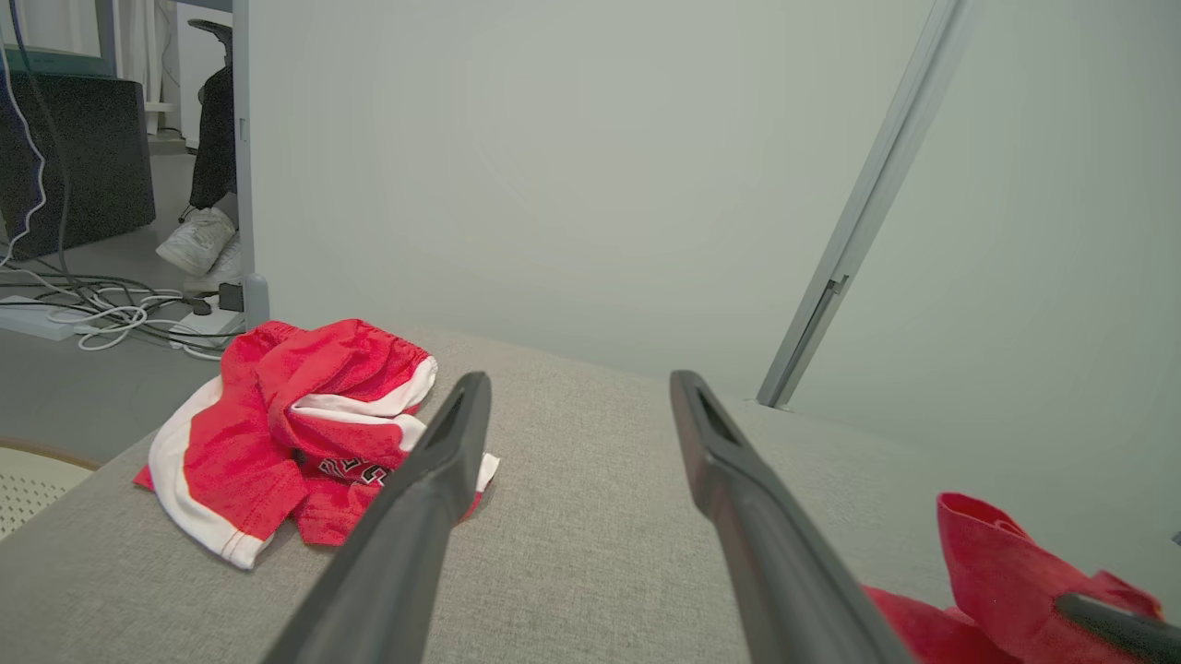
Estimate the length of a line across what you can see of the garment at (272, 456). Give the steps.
Real span ≈ 18.4 cm
Edges: (206, 546), (370, 325)
Apparent span = √((370 - 206)² + (546 - 325)²) = 275 px
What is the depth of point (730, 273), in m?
0.743
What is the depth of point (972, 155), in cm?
65.1
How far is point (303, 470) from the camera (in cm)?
26.2
